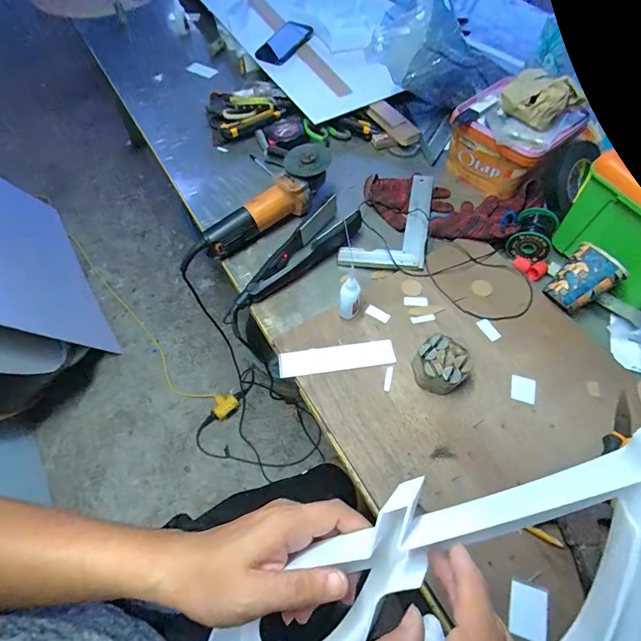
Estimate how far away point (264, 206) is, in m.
0.691
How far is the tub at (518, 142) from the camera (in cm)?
77.1
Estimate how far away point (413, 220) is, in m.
0.734
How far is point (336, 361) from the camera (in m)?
0.593
